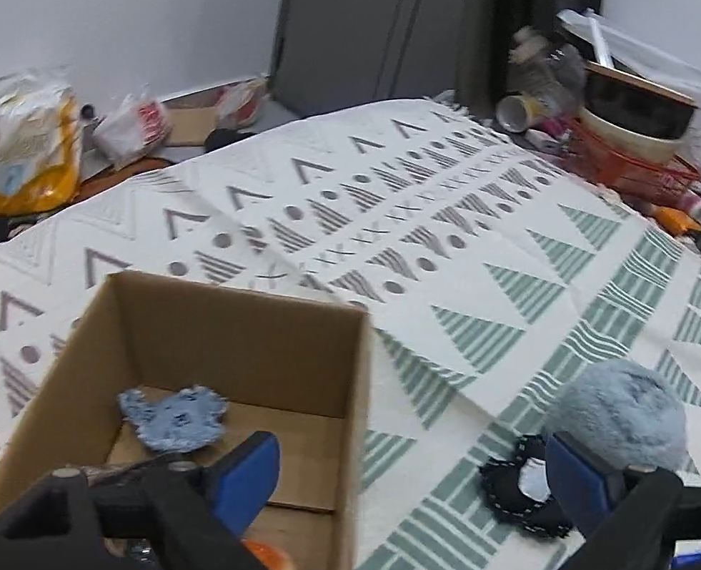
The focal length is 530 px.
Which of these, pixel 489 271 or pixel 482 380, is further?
pixel 489 271

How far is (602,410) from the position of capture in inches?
11.06

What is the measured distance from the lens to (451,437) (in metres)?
0.333

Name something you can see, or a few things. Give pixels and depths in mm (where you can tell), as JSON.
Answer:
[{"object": "orange burger-like toy", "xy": [271, 556]}, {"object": "open cardboard box", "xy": [306, 330], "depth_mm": 288}, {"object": "fluffy blue-grey ball", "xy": [621, 416], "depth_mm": 274}]

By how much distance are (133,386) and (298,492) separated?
128 millimetres

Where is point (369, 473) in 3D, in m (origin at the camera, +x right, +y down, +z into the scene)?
(0.010, 0.114, 0.310)

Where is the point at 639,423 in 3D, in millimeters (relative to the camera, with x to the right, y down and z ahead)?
(166, 80, 269)

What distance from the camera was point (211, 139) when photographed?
1388 millimetres

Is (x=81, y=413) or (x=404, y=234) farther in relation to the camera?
(x=404, y=234)

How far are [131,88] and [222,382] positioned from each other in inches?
50.32

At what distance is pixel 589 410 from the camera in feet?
0.938

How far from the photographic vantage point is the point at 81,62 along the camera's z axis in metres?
1.151

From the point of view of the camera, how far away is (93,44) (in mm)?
1145

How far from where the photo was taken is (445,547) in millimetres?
272

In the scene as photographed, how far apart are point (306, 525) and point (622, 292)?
1.250ft

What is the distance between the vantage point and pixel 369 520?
0.284 m

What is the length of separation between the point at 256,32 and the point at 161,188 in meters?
1.266

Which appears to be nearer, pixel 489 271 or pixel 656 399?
pixel 656 399
